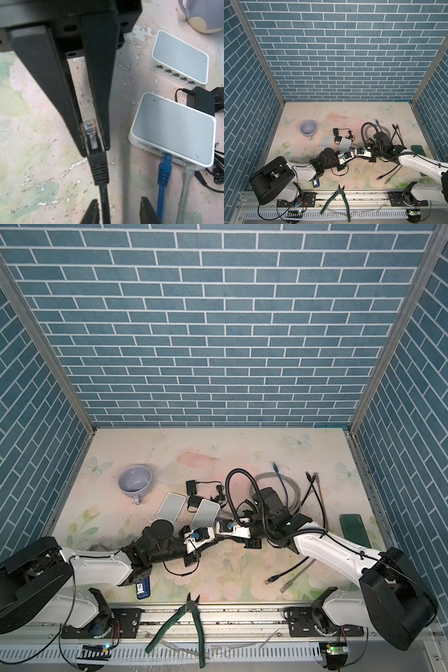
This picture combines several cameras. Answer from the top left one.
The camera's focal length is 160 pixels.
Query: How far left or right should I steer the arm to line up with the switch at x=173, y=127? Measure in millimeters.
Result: right: 74 mm
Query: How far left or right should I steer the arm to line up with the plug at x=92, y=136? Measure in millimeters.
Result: left: 15 mm
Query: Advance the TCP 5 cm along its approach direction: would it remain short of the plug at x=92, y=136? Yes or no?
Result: no
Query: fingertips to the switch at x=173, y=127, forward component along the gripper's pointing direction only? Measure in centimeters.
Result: 11.2 cm
